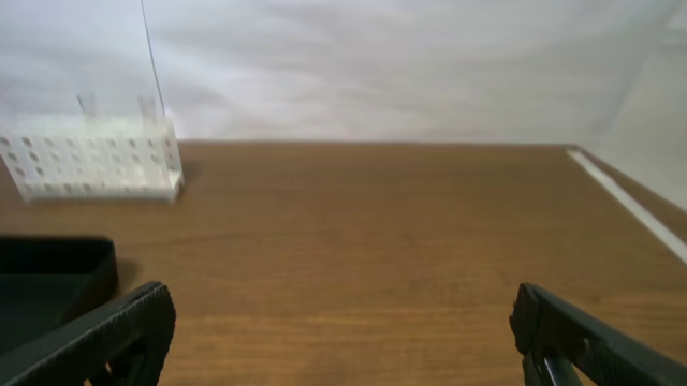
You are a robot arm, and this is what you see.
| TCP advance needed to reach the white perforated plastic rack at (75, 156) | 30.4 cm |
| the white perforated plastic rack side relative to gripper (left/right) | Left |
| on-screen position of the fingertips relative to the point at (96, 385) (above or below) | Above |
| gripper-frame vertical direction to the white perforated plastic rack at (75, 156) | Down |
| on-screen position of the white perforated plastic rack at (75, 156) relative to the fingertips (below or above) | Above |
